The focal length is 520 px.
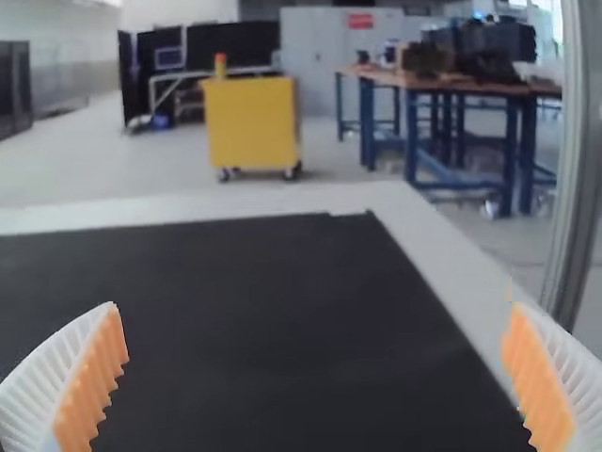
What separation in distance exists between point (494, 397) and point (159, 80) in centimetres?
727.4

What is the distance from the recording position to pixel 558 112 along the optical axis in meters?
6.464

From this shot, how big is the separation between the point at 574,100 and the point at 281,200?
642 millimetres

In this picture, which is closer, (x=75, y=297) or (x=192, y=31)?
(x=75, y=297)

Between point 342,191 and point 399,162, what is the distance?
3.733m

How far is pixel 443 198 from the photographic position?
3.381 metres

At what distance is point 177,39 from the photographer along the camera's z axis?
266.63 inches

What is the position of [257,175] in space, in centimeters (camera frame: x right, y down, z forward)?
(-43.3, -52.6, 440.9)

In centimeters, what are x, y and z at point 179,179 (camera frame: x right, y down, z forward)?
(-111.0, -49.9, 434.7)

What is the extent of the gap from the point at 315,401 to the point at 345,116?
6.585m

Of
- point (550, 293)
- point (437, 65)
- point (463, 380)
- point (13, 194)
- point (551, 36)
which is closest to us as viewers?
point (463, 380)

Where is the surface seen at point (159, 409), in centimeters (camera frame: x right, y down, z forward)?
(-13.0, 15.0, 41.5)

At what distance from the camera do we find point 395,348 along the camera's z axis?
20.00 inches

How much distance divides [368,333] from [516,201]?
3233mm

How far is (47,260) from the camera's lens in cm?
74.5

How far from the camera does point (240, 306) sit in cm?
60.4

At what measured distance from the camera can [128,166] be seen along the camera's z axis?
494.6cm

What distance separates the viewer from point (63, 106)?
6977 mm

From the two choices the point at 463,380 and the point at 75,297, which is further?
the point at 75,297

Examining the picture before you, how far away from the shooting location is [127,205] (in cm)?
103.6

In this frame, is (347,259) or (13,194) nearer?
(347,259)

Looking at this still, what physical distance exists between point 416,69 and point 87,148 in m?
4.702

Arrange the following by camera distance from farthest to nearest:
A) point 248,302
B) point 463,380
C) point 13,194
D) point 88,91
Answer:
point 88,91 → point 13,194 → point 248,302 → point 463,380
